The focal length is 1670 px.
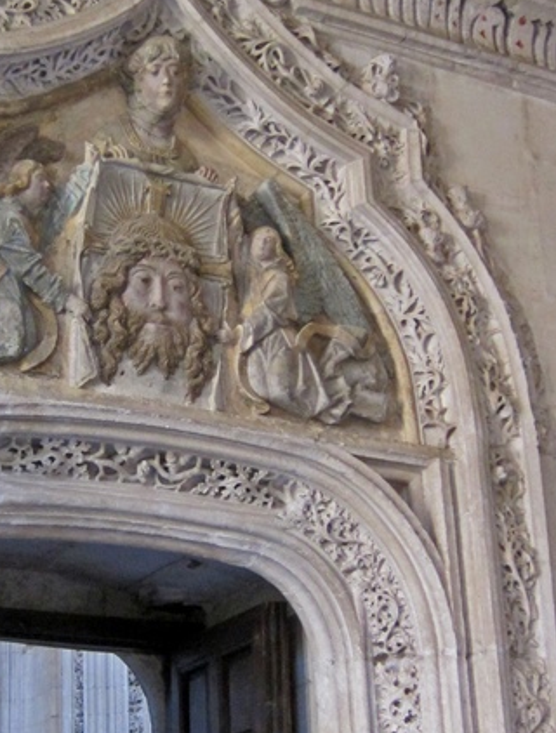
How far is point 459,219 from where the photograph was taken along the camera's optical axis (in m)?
6.79

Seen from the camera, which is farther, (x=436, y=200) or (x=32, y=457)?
(x=436, y=200)

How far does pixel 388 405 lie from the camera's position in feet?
21.0

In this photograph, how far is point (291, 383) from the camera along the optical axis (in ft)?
20.1

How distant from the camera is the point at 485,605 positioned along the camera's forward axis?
6.13 metres

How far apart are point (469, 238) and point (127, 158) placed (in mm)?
1464

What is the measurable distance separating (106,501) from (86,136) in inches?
56.6

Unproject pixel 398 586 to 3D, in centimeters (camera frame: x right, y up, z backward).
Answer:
(44, -80, -613)

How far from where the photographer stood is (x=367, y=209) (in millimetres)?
6520

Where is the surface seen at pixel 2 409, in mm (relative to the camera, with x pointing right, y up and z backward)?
(-908, -140, -5450)

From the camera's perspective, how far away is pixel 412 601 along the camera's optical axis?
6.08 meters

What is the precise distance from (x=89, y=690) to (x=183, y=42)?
1115 cm

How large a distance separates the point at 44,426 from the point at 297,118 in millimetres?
1724

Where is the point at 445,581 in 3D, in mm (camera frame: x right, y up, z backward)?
(607, -782, -6132)

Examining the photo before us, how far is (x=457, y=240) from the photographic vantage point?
6.74 m

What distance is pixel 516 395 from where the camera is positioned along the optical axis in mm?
6648

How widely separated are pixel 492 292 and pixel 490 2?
1.34 metres

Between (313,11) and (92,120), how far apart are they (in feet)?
3.51

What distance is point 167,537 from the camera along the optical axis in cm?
594
